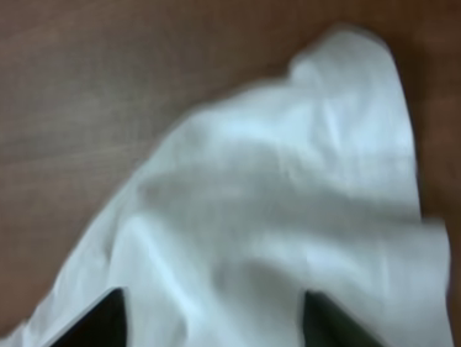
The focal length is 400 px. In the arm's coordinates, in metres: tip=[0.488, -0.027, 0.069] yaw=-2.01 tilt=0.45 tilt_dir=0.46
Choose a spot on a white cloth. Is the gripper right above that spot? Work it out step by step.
White cloth: pixel (265, 211)
Going straight down, the gripper lands at: (282, 230)
Offset right in the image ≈ -0.008 m
Offset up in the image ≈ 0.006 m
Image right, in the arm's axes = (cos(yaw), sin(yaw)) = (cos(-2.01), sin(-2.01)) = (-0.425, -0.905)
Image up, in the arm's axes = (-sin(yaw), cos(yaw)) = (0.905, -0.425)
Move = offset right * image right + offset up * image up = -0.008 * (-0.425, -0.905) + 0.006 * (0.905, -0.425) = (0.009, 0.005) m
New position = tip + move = (0.488, -0.027) + (0.009, 0.005) = (0.497, -0.022) m
Distance to move = sqrt(0.009^2 + 0.005^2) = 0.010 m
Lined up (within 0.02 m)? 0.010 < 0.02, so yes
